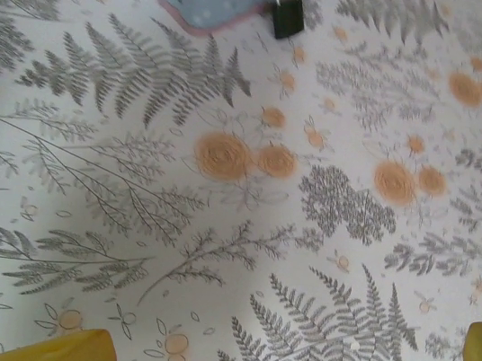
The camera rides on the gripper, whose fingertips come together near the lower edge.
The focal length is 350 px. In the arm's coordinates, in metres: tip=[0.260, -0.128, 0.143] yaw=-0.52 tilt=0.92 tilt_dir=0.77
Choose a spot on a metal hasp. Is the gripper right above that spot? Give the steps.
Metal hasp: pixel (291, 17)
Where the gripper would land: (211, 359)
Error right in the image ~ 0.045 m
Error up in the image ~ 0.274 m
Image right, in the arm's axes = (cos(yaw), sin(yaw)) = (cos(-0.52), sin(-0.52)) = (0.868, -0.497)
Image up, in the arm's axes = (-sin(yaw), cos(yaw)) = (0.497, 0.868)
Move = error right * image right + error up * image up = 0.045 * (0.868, -0.497) + 0.274 * (0.497, 0.868) = (0.175, 0.215) m
Target = tip + move = (0.260, -0.128) + (0.175, 0.215) = (0.435, 0.087) m
Length of the move = sqrt(0.175**2 + 0.215**2) = 0.277 m
Lined up (within 0.02 m)? 0.277 >= 0.02, so no
